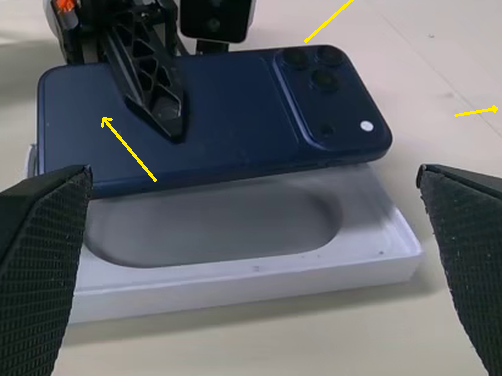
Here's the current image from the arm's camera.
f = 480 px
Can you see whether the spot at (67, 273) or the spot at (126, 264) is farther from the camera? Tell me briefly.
The spot at (126, 264) is the more distant one.
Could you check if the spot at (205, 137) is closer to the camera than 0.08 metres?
no
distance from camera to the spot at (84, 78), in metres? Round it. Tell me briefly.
Roughly 0.21 metres.
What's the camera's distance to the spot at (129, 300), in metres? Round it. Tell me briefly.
Around 0.20 metres.
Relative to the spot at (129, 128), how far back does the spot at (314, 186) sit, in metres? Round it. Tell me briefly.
I'd say 0.06 metres.
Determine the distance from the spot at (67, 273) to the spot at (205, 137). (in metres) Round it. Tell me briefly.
Close to 0.12 metres.
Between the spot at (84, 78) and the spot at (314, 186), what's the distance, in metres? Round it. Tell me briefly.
Just about 0.12 metres.
